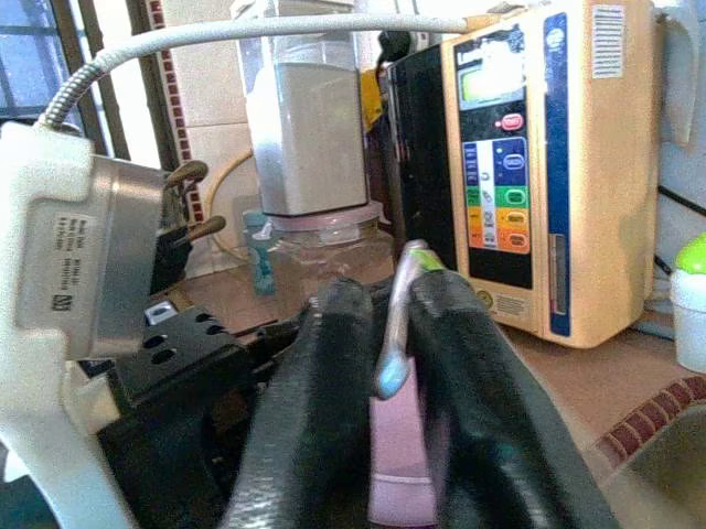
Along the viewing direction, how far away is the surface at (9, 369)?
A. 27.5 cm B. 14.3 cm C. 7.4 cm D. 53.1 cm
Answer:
C.
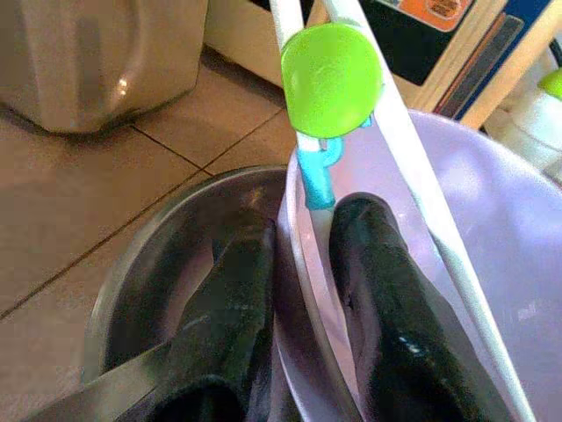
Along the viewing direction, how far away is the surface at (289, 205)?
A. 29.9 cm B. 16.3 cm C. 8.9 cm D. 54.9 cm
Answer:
C.
